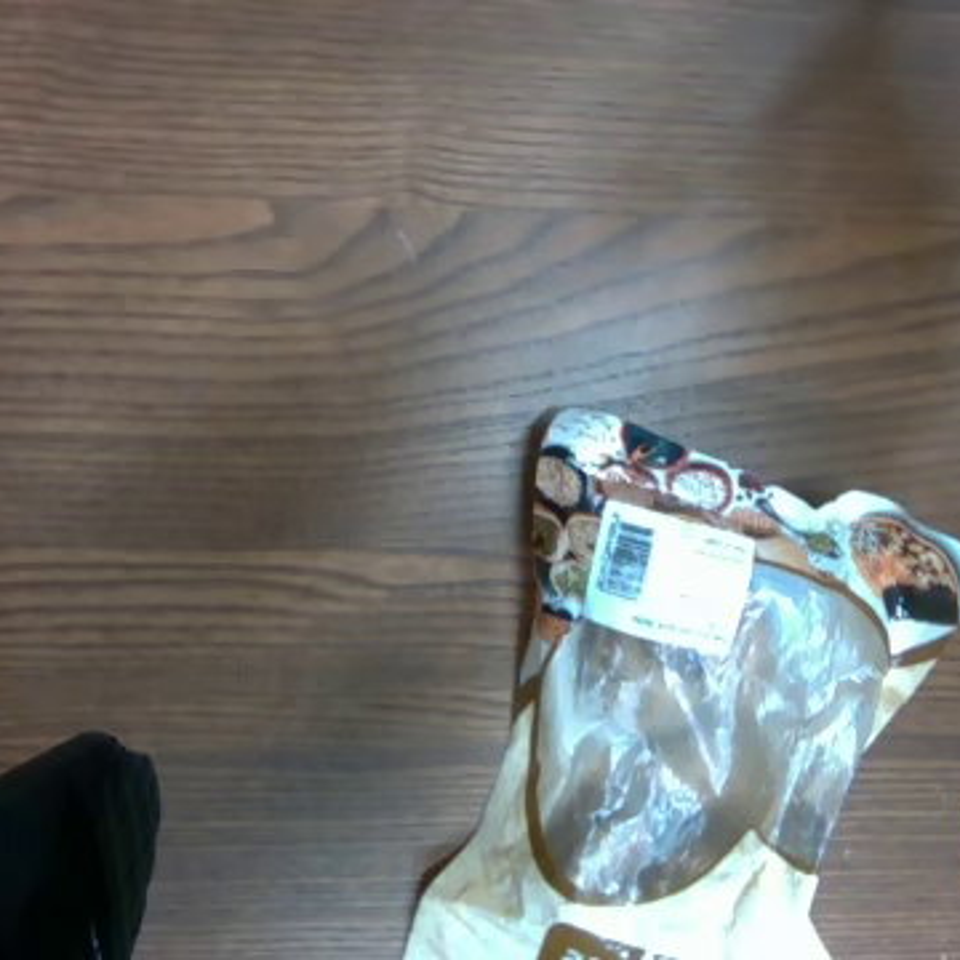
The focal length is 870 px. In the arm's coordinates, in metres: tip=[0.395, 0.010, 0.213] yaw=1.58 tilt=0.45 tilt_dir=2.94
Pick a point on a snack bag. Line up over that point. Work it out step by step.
Snack bag: at (750, 614)
Going straight down, the gripper lands at: (492, 568)
Offset right in the image ≈ 0.079 m
Offset up in the image ≈ -0.009 m
Image right, in the arm's axes = (cos(yaw), sin(yaw)) = (cos(1.58), sin(1.58)) = (-0.009, 1.000)
Image up, in the arm's axes = (-sin(yaw), cos(yaw)) = (-1.000, -0.009)
Move = offset right · image right + offset up · image up = 0.079 · (-0.009, 1.000) + (-0.009) · (-1.000, -0.009) = (0.008, 0.079) m
Target = tip + move = (0.395, 0.010) + (0.008, 0.079) = (0.403, 0.089) m
Length of the move = √(0.008² + 0.079²) = 0.079 m
Lined up already (within 0.02 m)? 0.079 ≥ 0.02, so no
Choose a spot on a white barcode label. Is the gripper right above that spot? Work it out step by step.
White barcode label: at (673, 564)
Going straight down, the gripper lands at: (492, 568)
Offset right in the image ≈ 0.054 m
Offset up in the image ≈ 0.008 m
Image right, in the arm's axes = (cos(yaw), sin(yaw)) = (cos(1.58), sin(1.58)) = (-0.009, 1.000)
Image up, in the arm's axes = (-sin(yaw), cos(yaw)) = (-1.000, -0.009)
Move = offset right · image right + offset up · image up = 0.054 · (-0.009, 1.000) + 0.008 · (-1.000, -0.009) = (-0.008, 0.054) m
Target = tip + move = (0.395, 0.010) + (-0.008, 0.054) = (0.387, 0.064) m
Length of the move = √((-0.008)² + 0.054²) = 0.055 m
Lined up (within 0.02 m)? 0.055 ≥ 0.02, so no
